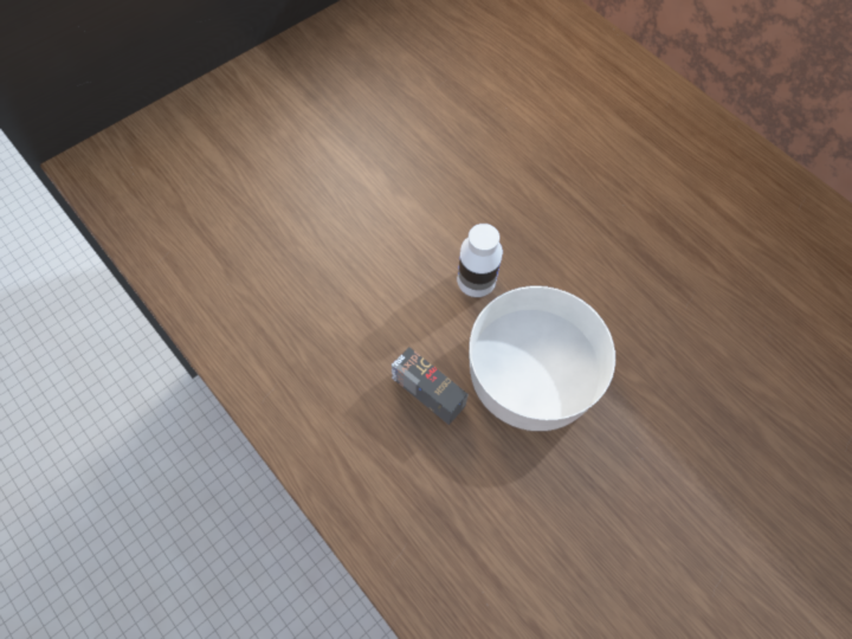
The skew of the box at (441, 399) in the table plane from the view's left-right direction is 41°.
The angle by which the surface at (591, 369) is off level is 0°.
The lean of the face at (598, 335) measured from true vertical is 5°.
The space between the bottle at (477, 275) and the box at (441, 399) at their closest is 100 mm.
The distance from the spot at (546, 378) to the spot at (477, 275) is 126 mm.
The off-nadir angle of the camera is 26°.
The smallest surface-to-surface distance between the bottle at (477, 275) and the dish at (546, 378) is 27 mm.
